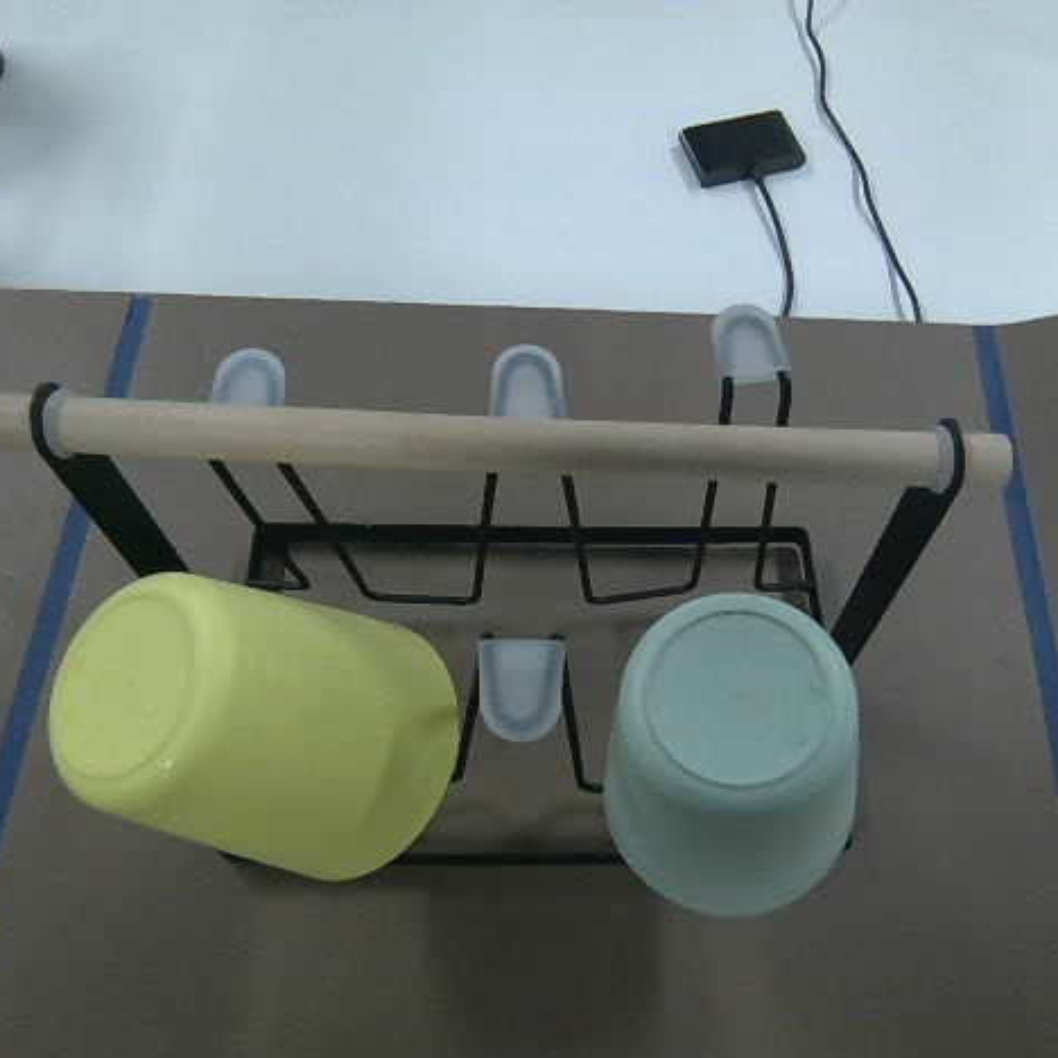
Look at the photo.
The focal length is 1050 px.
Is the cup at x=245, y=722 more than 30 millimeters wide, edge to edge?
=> Yes.
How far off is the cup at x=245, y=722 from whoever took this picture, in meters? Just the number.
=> 0.242
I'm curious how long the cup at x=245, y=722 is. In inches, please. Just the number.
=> 4.1
